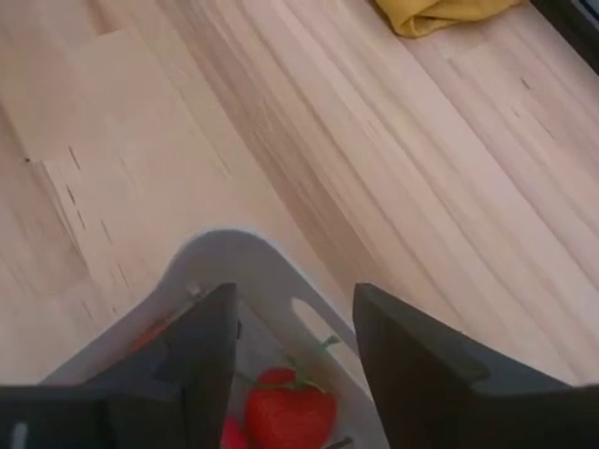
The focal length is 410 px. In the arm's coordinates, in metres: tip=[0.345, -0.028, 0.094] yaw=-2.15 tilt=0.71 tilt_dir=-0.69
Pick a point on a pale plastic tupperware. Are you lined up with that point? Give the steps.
Pale plastic tupperware: pixel (228, 255)
Spot straight below the gripper: (264, 328)
Gap right in the picture ≈ -0.020 m
Gap up in the picture ≈ 0.019 m
Picture right, in the arm's axes = (cos(yaw), sin(yaw)) = (cos(-2.15), sin(-2.15)) = (-0.547, -0.837)
Picture up, in the arm's axes = (-sin(yaw), cos(yaw)) = (0.837, -0.547)
Move = gap right × picture right + gap up × picture up = -0.020 × (-0.547, -0.837) + 0.019 × (0.837, -0.547) = (0.027, 0.006) m
Goal = tip + move = (0.345, -0.028) + (0.027, 0.006) = (0.372, -0.022) m
Length of the move = √(0.027² + 0.006²) = 0.028 m
Lined up (within 0.02 m)? 0.028 ≥ 0.02, so no
